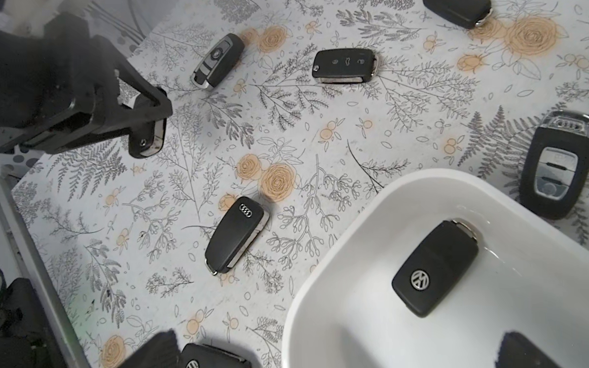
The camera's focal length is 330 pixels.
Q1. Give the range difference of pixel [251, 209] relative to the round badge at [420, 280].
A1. ~8.5 cm

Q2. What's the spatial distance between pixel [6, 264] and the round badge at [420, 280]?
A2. ~49.5 cm

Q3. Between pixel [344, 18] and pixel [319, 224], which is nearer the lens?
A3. pixel [319, 224]

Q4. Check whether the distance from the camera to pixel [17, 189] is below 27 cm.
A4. no

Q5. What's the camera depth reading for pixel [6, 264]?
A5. ~46.1 cm

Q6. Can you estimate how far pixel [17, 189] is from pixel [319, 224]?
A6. ~46.3 cm

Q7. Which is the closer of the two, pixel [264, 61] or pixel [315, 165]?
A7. pixel [315, 165]

